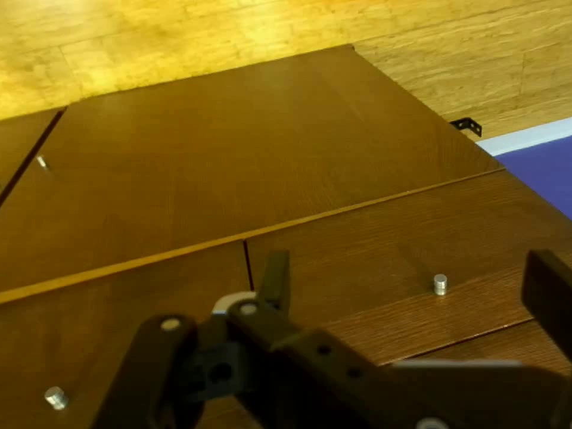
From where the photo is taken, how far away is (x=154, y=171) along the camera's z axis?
0.729m

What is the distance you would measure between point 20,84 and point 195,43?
0.422 meters

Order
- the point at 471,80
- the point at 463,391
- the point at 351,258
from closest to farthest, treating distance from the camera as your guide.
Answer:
1. the point at 463,391
2. the point at 351,258
3. the point at 471,80

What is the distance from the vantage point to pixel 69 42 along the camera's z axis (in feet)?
3.522

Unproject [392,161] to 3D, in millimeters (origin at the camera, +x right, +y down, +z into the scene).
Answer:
(156, -78, 625)

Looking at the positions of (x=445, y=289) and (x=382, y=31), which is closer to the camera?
(x=445, y=289)

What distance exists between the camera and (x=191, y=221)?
22.97 inches

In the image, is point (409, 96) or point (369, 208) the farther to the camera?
point (409, 96)

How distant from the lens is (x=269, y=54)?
116.8cm

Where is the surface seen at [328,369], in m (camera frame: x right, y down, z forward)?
(0.008, 0.031, 0.086)

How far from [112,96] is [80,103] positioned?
0.076 m

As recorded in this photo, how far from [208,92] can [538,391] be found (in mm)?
1026

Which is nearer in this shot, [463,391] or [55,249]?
[463,391]

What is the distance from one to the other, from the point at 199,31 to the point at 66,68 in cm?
32.9

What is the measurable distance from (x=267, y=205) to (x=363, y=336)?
252 mm

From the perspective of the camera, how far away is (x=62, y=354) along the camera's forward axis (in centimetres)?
43.4

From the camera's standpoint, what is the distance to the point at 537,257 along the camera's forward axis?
14.3cm

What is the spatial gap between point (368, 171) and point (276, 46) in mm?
680

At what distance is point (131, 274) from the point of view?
0.515 m

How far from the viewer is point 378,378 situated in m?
0.083

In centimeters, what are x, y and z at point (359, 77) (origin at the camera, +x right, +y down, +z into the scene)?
(16.2, -30.0, 94.8)

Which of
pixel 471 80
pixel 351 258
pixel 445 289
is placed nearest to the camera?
pixel 445 289

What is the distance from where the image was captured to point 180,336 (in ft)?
0.348
